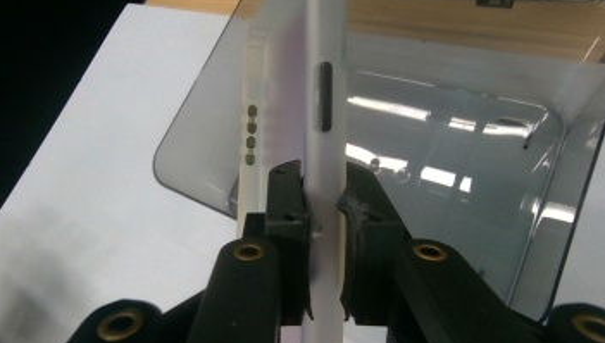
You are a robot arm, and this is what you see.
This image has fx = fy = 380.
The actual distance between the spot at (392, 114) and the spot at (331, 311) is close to 9.7 inches.
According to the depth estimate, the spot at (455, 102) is 11.7 inches from the camera.
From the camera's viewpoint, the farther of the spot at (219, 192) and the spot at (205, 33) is the spot at (205, 33).
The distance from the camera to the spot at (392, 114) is 12.2 inches.
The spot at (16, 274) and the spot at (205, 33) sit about 13.4 inches from each other.
